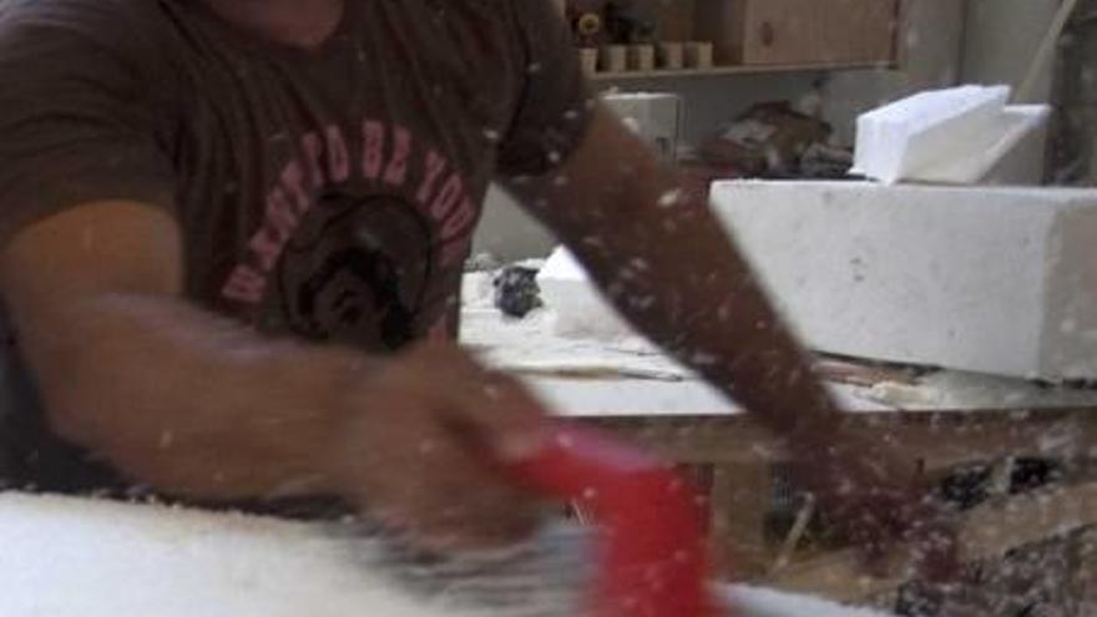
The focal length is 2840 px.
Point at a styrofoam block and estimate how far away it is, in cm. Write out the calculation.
Pixel: (925, 130)
Edge pixels: (854, 160), (1009, 96)
Size in pixels = √((1009 - 854)² + (160 - 96)²) = 168 px
Real size ≈ 23.0 cm
Distance = focal length · real size / size in pixels = 2840 · 23.0 / 168 = 388.8 cm
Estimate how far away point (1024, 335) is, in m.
3.563
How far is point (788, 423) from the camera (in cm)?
277.8
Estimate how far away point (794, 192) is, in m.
3.789
